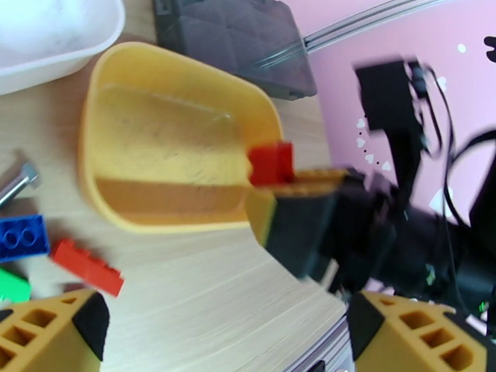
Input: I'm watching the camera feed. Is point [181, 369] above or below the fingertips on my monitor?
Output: below
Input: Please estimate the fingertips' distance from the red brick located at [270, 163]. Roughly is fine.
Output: 13 cm
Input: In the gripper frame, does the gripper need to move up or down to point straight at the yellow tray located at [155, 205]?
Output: down
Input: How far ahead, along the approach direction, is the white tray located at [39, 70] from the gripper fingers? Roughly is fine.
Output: 13 cm
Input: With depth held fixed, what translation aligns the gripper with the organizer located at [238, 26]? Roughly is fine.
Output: right by 2 cm / up by 10 cm
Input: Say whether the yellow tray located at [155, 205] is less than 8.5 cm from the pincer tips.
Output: no
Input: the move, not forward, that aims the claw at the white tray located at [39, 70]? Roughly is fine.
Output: left by 15 cm / up by 7 cm
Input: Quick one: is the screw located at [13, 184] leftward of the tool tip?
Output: yes
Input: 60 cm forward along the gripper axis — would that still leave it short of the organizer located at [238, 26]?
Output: no
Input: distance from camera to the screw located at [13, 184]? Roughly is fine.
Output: 18 cm
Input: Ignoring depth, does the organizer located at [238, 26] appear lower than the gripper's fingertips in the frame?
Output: no
